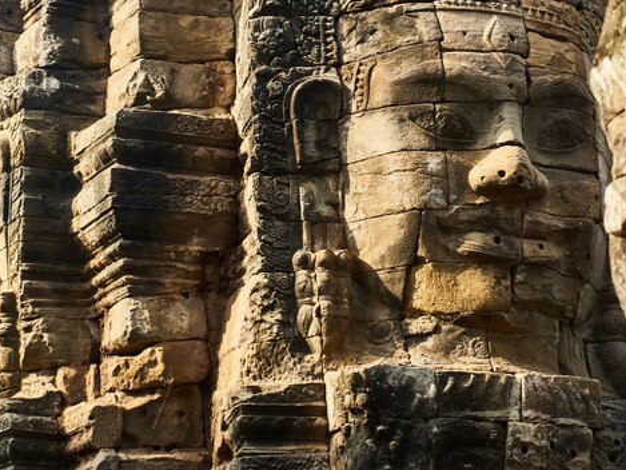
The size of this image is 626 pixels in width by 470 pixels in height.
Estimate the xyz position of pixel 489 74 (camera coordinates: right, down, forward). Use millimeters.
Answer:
(1156, -1055, 10921)

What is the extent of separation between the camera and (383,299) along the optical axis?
10.7 m

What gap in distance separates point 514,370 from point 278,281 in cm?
161

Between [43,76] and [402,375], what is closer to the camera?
[402,375]

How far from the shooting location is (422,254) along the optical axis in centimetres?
1059

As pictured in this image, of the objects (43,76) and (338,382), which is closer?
(338,382)

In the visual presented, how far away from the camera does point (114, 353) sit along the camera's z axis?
11.6 meters

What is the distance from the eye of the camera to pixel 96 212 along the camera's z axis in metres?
11.8

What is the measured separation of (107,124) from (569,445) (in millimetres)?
3950

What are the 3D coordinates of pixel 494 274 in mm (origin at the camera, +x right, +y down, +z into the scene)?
(1157, 251, 10616)

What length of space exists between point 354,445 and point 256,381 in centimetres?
81

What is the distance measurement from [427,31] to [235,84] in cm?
183

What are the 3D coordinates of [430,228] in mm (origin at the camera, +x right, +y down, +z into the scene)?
(749, -38, 10618)

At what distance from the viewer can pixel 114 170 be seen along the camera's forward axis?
11.6 metres

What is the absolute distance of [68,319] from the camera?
1206cm

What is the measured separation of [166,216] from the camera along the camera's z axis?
11528mm

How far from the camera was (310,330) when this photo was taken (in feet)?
34.5

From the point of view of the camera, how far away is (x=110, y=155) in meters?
11.7

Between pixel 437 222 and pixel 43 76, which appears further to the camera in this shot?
pixel 43 76

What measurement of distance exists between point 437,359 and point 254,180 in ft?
5.62

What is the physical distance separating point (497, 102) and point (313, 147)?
4.08 feet
